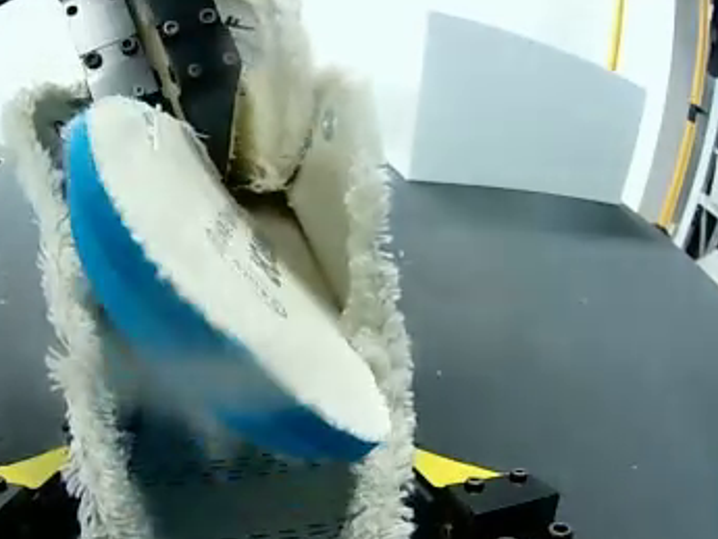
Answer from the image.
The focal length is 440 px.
[request] How far back from the lens is pixel (540, 209)? Report lengths in centimeters.
[reply] 36.7 cm.
[request] What distance separates pixel (17, 200) from the camera? Report lengths in centimeters.
[reply] 24.3 cm.
[request] In three-dimensional space, how far apart are pixel (17, 200) and pixel (9, 329)? Report lengths in centimeters.
[reply] 16.2 cm.
[request] What depth would a depth sensor at the camera report for pixel (236, 78)? Report lengths in centimeters.
[reply] 12.1 cm.
[request] How far would I have to move to get from pixel (454, 498) to pixel (429, 369) in a straight line? Report lengths in centimeters.
[reply] 9.6 cm.
